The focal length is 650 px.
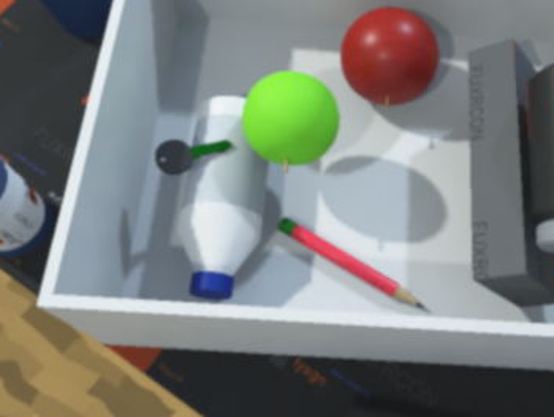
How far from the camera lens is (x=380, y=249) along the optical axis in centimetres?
50.4

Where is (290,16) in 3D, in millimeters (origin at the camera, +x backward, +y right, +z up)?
(-579, 12, 171)

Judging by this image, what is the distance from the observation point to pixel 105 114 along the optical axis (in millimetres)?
444

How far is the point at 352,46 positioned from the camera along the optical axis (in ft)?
1.637

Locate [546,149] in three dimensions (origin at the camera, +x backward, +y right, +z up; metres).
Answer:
(-0.401, 0.174, 0.038)

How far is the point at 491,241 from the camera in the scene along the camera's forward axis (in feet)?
1.382

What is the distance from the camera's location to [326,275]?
0.500m

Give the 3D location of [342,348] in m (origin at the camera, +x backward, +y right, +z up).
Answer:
(-0.440, 0.045, -0.094)

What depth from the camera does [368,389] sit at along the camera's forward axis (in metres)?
0.469

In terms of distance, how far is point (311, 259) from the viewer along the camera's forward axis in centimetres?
50.5

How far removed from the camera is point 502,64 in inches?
18.20

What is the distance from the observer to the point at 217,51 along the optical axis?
22.92 inches
